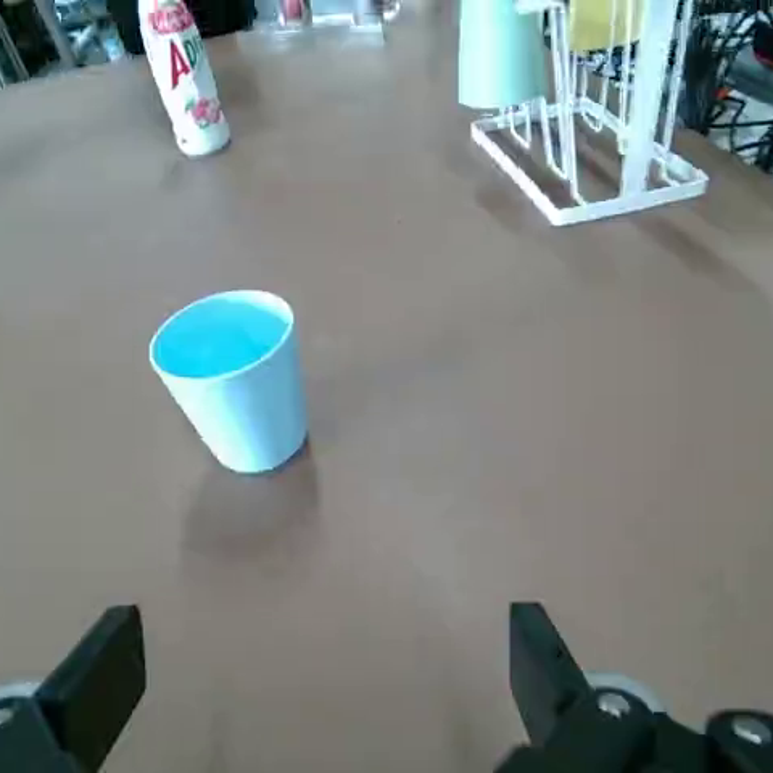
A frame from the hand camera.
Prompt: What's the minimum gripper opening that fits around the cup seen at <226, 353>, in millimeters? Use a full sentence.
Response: The real-world width of the cup seen at <226, 353> is close to 68 mm.

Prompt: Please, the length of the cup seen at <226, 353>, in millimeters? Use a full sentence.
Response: In real life, the cup seen at <226, 353> is about 100 mm long.

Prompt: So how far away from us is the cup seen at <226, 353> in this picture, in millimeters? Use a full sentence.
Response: The estimated depth of the cup seen at <226, 353> from the camera is 364 mm.

